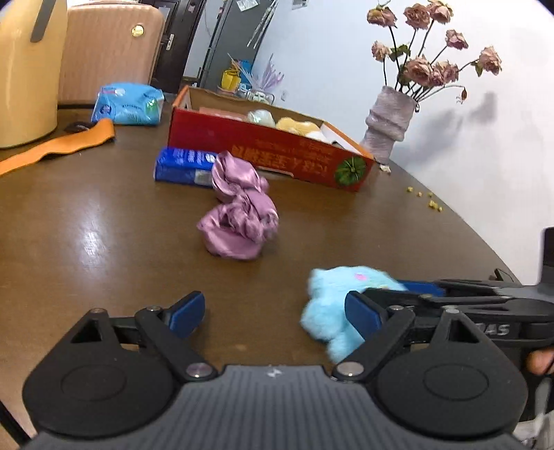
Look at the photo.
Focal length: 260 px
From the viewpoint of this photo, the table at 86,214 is 18.9 centimetres away.
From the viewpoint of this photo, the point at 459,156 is 66.6 centimetres away.
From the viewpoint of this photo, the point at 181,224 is 22.7 centimetres away.
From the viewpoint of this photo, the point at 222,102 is 48.6 centimetres away.
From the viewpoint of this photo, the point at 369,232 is 34.1 centimetres away.
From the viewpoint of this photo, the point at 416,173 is 83.9 centimetres away.
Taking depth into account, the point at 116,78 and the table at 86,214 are 39.2 centimetres apart.
